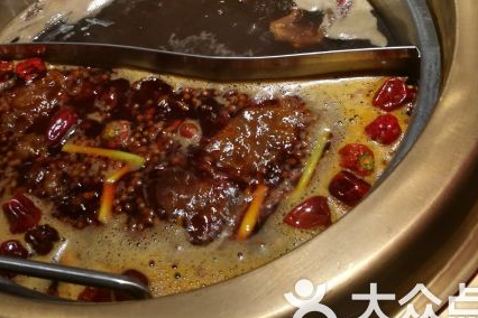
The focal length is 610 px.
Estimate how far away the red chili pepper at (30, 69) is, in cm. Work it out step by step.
Endpoints: (14, 68), (47, 68)
Actual size ~ 2.6 cm
Size in the image = 47 - 14 = 33 px
Depth = focal length * actual size / size in the image = 610 * 2.6 / 33 = 48.1 cm
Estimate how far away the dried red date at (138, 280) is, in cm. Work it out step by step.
Endpoints: (136, 269), (136, 299)
Actual size ~ 1.7 cm
Size in the image = 299 - 269 = 30 px
Depth = focal length * actual size / size in the image = 610 * 1.7 / 30 = 34.6 cm
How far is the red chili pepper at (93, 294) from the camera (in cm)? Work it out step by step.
Endpoints: (78, 295), (113, 295)
Actual size ~ 2.0 cm
Size in the image = 113 - 78 = 35 px
Depth = focal length * actual size / size in the image = 610 * 2.0 / 35 = 34.9 cm
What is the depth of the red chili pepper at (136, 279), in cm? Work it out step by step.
Endpoints: (136, 269), (136, 299)
Actual size ~ 1.7 cm
Size in the image = 299 - 269 = 30 px
Depth = focal length * actual size / size in the image = 610 * 1.7 / 30 = 34.6 cm
